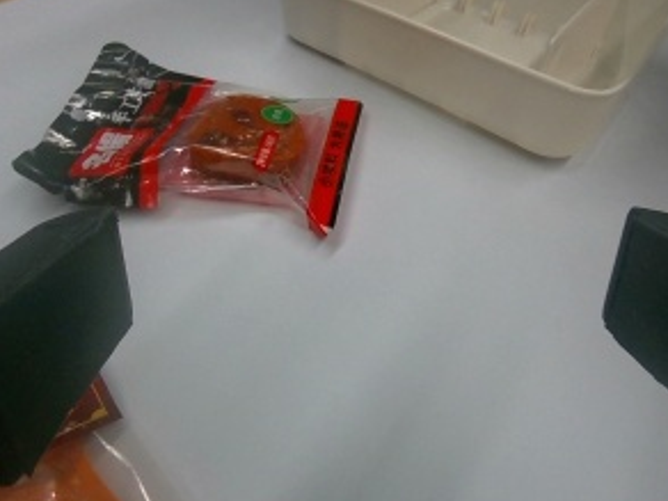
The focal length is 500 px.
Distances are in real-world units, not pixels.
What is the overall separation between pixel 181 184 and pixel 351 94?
130 millimetres

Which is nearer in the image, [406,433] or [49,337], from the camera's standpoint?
[49,337]

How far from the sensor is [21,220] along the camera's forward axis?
234mm

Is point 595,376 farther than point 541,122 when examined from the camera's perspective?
No

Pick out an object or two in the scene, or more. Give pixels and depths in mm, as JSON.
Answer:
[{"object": "packet", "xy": [195, 133], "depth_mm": 250}, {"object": "tray", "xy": [490, 74], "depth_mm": 256}]

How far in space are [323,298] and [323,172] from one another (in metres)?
0.067

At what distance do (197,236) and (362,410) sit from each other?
0.111 metres

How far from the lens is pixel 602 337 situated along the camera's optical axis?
212 millimetres

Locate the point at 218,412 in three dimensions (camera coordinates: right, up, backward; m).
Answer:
(-0.043, -0.060, -0.183)

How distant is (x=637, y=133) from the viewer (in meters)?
0.305

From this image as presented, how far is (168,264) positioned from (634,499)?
0.669 feet

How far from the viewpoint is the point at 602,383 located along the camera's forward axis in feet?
0.652

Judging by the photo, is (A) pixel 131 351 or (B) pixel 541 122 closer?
(A) pixel 131 351

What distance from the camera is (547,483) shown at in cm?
17.3

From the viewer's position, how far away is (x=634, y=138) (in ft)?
0.988

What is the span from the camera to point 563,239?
246 millimetres

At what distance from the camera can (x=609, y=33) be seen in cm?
32.1

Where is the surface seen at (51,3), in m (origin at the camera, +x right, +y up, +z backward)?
(-0.206, 0.180, -0.361)
